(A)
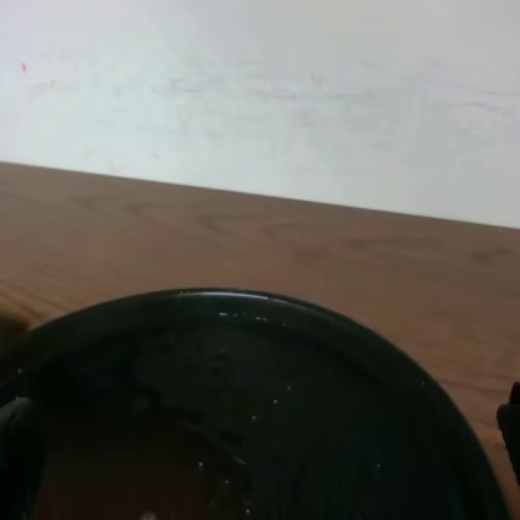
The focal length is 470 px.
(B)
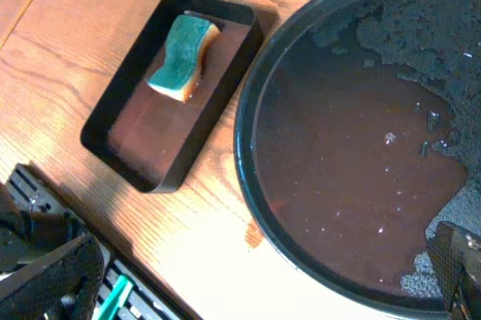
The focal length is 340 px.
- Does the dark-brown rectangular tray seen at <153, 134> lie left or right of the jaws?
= left
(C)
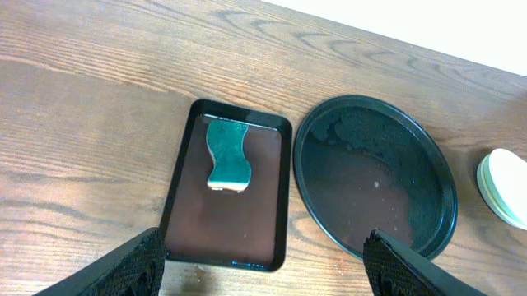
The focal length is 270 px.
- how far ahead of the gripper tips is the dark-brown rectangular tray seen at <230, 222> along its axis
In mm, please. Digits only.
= 265
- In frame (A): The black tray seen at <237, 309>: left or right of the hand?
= left
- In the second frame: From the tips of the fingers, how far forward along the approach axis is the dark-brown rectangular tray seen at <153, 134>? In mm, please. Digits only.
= 357
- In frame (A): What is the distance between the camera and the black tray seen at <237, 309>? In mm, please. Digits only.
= 402
